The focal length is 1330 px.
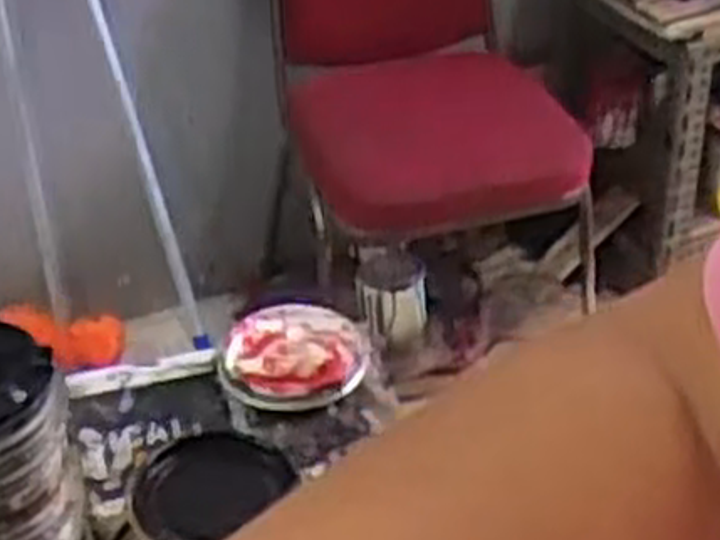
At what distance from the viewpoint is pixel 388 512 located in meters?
0.273

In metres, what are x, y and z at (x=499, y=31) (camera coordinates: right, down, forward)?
(0.249, -0.429, 2.361)

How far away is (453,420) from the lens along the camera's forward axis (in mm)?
294

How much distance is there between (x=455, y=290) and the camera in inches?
93.49

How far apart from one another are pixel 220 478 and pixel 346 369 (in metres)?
0.162

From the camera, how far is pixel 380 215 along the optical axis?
6.241 ft

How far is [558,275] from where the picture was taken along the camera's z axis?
2499 mm

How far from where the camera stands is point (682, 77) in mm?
2162

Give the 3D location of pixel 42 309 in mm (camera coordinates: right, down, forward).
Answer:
(-590, 72, 2481)

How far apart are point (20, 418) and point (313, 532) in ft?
1.520

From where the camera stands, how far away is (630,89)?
2514 mm

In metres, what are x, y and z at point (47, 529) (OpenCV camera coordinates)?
(-0.179, 0.148, 0.769)

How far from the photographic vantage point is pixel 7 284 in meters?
2.428

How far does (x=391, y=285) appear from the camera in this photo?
7.317 feet

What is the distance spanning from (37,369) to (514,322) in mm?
1841

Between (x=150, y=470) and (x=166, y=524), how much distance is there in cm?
3.3
